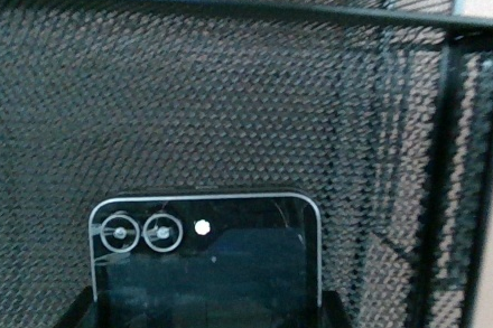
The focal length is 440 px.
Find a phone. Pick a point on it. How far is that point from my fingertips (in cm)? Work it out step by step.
Where the fingertips would meet: pixel (215, 307), depth ~ 16.4 cm
Phone: pixel (207, 277), depth ~ 13.6 cm
Forward = object depth - fingertip depth = 13.6 - 16.4 = -2.8 cm
Right of the fingertips ~ 0.0 cm
Down from the fingertips ~ -2.0 cm
Straight-line distance = sqrt(forward**2 + right**2 + down**2) = sqrt((-2.8)**2 + 0.0**2 + (-2.0)**2) = 3.4 cm
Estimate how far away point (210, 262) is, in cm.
13.5
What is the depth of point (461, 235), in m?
0.14
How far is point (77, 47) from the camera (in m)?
0.25
